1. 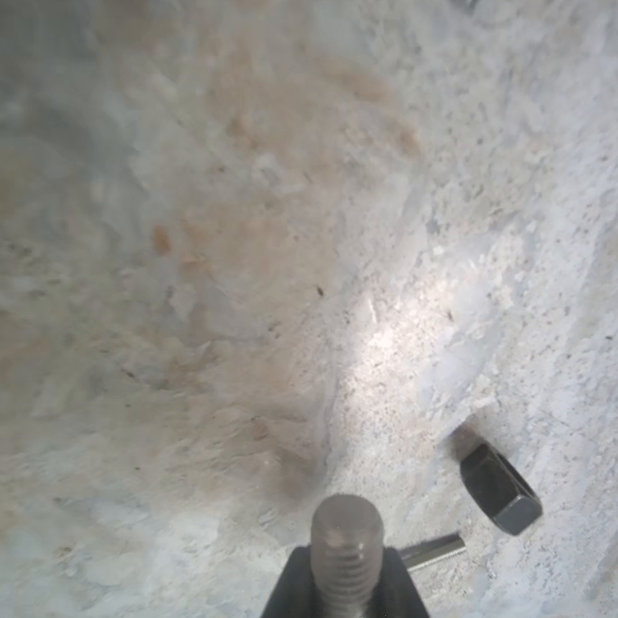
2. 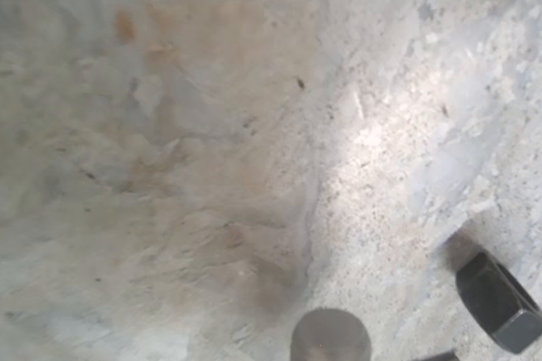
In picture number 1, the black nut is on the right.
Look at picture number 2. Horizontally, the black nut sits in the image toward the right.
